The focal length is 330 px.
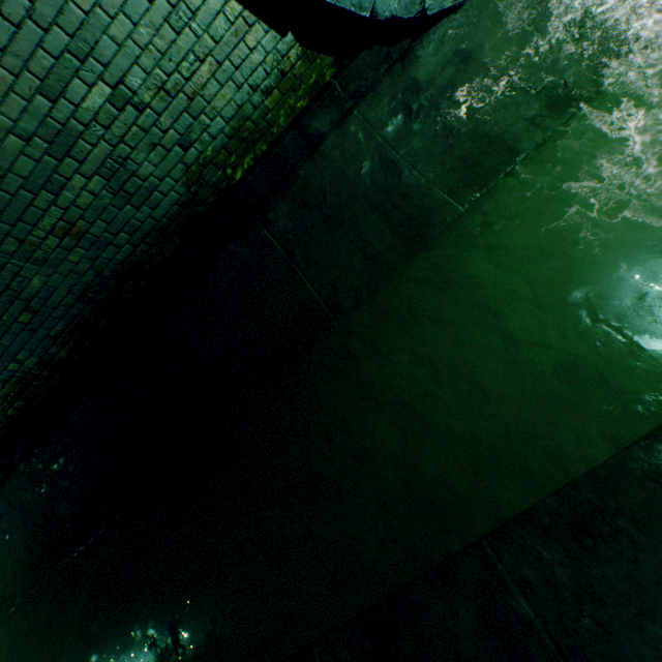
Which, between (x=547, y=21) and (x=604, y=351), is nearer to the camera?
(x=604, y=351)

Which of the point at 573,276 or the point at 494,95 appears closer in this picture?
the point at 573,276

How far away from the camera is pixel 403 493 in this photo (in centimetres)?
213

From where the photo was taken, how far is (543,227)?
2199 mm

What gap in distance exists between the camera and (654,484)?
149cm

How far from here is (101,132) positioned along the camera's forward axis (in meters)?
2.30

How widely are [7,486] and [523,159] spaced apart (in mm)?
6351

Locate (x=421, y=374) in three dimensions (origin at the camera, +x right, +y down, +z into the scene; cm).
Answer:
(63, 31, 231)

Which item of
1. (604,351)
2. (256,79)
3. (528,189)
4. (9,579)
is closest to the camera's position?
(604,351)

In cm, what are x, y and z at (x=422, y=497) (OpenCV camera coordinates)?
(57, 104, 207)

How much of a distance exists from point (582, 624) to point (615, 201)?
2.25 m

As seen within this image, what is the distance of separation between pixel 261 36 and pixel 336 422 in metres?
2.83

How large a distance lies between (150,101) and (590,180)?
9.85ft

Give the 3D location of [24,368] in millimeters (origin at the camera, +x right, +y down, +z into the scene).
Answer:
(-3064, 377, 3307)

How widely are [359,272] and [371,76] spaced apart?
1659mm

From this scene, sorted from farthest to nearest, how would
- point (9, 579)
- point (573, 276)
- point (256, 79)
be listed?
point (9, 579) → point (256, 79) → point (573, 276)

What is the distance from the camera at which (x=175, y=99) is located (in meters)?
2.36

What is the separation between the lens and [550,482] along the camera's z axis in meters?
1.78

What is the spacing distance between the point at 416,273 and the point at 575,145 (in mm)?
1335

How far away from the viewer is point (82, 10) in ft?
6.15

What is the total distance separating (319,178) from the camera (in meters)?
2.92

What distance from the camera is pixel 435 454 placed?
2107 millimetres

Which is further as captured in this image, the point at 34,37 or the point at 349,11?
the point at 349,11
